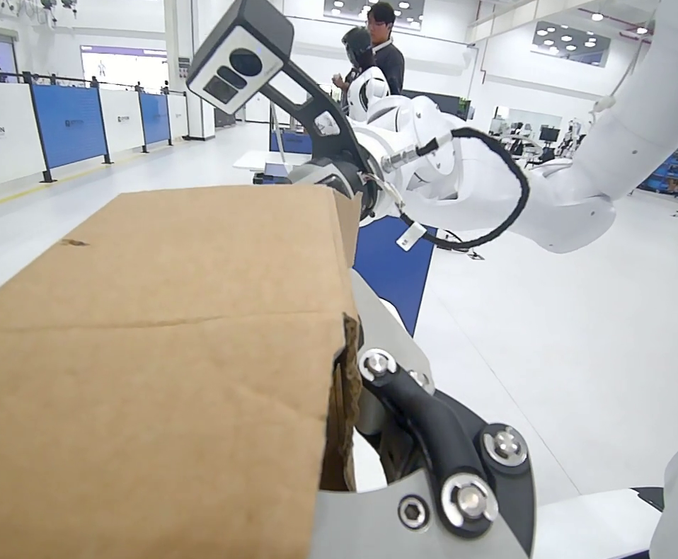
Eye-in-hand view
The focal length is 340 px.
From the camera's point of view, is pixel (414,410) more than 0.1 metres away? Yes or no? no
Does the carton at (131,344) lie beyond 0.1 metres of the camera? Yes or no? no
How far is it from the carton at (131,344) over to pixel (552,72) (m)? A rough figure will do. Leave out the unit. 8.5
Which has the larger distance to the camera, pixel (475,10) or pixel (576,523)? pixel (475,10)
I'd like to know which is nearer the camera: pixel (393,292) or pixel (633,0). pixel (393,292)
